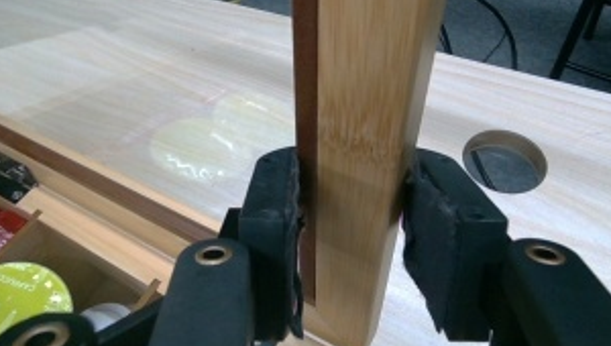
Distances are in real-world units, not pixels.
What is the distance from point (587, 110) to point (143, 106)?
315mm

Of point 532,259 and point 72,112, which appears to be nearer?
point 532,259

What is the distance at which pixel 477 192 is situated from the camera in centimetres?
8.2

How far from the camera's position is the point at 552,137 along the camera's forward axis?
280 millimetres

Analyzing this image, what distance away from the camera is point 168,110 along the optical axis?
0.329 meters

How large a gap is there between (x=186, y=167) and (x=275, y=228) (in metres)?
0.235

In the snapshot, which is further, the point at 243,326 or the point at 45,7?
the point at 45,7

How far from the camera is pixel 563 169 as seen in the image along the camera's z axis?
26.5 centimetres

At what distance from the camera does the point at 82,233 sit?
185 mm

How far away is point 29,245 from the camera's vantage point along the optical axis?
194 mm

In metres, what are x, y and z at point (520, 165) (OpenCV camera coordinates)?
(0.137, -0.005, 0.279)

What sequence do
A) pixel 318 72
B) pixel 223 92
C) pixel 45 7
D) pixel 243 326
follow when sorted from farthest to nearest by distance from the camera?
1. pixel 45 7
2. pixel 223 92
3. pixel 318 72
4. pixel 243 326

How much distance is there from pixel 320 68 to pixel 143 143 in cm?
26.0

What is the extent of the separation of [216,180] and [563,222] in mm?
207

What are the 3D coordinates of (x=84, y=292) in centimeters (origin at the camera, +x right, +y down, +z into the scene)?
(-10.4, 5.6, 21.2)

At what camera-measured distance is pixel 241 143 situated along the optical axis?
11.94 inches

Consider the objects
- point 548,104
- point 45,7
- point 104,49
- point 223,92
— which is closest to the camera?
point 548,104

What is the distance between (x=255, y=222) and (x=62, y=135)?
307 mm

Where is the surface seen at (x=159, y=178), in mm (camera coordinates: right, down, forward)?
(-96, 3, 293)

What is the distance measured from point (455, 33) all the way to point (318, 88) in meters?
1.363

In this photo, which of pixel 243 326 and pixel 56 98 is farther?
pixel 56 98

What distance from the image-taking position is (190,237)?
0.163 m

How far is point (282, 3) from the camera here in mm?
1462
